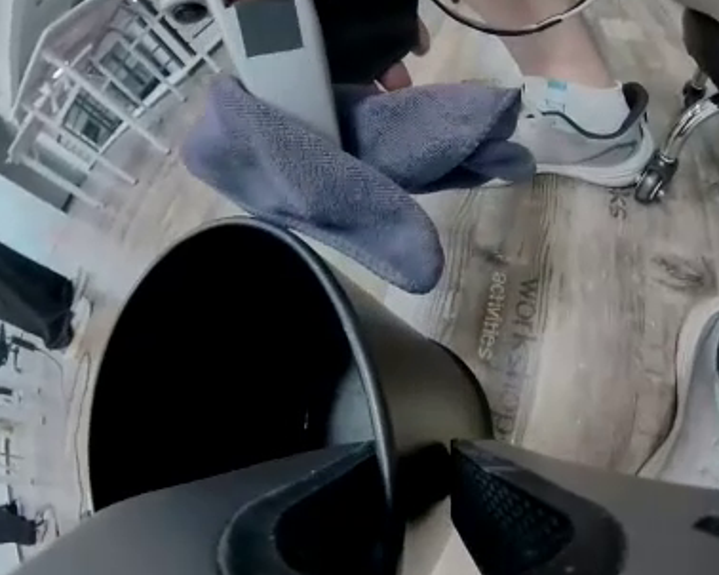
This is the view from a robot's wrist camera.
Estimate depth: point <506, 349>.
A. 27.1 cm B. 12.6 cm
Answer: A
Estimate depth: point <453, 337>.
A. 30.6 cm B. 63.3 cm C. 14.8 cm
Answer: A
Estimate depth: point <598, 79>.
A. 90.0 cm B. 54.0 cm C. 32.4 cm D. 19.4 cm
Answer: D
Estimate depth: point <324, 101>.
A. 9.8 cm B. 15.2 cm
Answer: A
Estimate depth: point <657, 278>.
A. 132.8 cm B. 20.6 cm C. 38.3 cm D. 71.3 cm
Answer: B
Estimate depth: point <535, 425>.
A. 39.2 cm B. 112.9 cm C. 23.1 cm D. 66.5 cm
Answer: C
